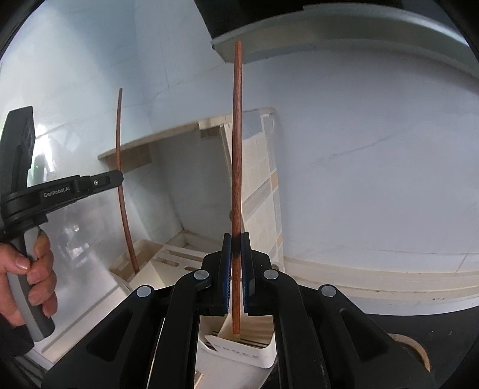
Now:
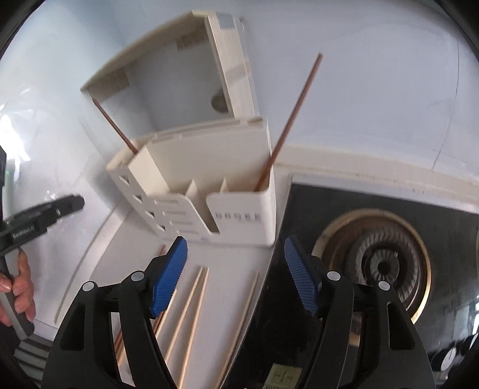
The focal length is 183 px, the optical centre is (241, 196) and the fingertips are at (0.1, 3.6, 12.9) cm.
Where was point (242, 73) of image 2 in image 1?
[265, 192]
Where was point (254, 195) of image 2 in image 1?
[252, 347]
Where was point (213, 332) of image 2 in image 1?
out of view
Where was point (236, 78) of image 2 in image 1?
[256, 204]
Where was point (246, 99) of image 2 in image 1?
[267, 224]
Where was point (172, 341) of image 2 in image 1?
out of view
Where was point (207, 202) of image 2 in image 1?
[206, 337]
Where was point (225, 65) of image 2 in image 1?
[242, 197]
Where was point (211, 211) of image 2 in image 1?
[210, 342]
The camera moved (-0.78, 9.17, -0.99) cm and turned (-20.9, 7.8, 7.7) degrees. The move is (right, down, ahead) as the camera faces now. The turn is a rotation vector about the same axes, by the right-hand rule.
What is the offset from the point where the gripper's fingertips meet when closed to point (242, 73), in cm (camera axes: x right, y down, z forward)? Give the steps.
Same point in image 1: (265, 192)
Lens distortion: too large to triangulate
Depth ≈ 22.2 cm
Right of the camera ≈ 0.1 cm
Down from the camera ≈ -17.9 cm
From the fingertips = (right, down, depth) - fingertips = (0.1, -17.9, 22.2) - (0.1, 3.6, 12.9) = (0.0, -21.5, 9.3) cm
Is that point where the fingertips would close? no
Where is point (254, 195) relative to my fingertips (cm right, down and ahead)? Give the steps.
Same point in image 1: (252, 347)
Lens distortion: too large to triangulate
Depth ≈ 19.2 cm
Right of the camera = (x - centre x) * depth / focal length = (254 - 241) * 19.2 / 183 = 1.4 cm
Down from the camera = (y - centre y) * depth / focal length = (195 - 196) * 19.2 / 183 = -0.1 cm
From the fingertips = (right, down, depth) - fingertips = (1.4, -0.1, 19.2) - (0.1, 3.6, 12.9) = (1.3, -3.7, 6.3) cm
Is that point where the fingertips would close? no
